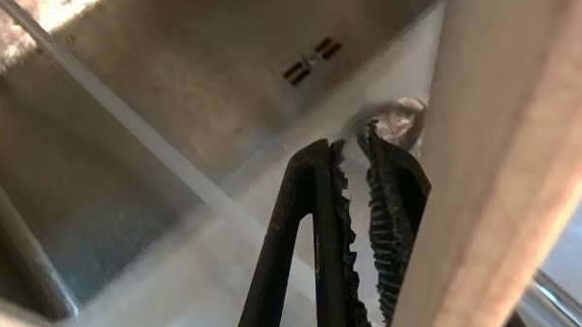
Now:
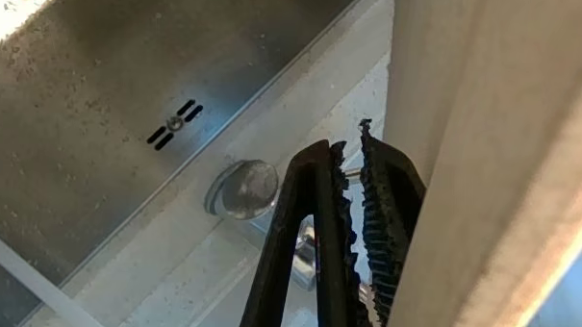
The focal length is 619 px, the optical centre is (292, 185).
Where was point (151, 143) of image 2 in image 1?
[286, 78]
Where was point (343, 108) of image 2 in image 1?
hidden
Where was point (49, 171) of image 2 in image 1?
[182, 100]
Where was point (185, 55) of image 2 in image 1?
out of view
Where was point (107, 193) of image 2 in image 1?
[240, 126]
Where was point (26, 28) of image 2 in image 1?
out of view
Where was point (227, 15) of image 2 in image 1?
out of view
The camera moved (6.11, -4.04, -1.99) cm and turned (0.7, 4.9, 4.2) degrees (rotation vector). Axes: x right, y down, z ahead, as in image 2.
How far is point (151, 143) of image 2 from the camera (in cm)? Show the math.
Match in image 1: (286, 78)
Lens distortion: small
Corrected for the turn = (286, 78) rotated by (-0.7, -4.9, -4.2) degrees = (225, 88)
Disparity in x = 225 - 151 = 74 px
Pixels from centre = 225 - 292 = -67 px
Depth = (focal length * move right - pixels from centre * move ahead) / disparity = (619 * 6.11 - (-67) * (-1.99)) / 74 = (3782.09 - 133.33) / 74 = 3648.76 / 74 = 49.3 cm
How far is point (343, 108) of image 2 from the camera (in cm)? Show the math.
Match in image 1: hidden, so can't triangulate
Estimated depth ≈ 59.1 cm
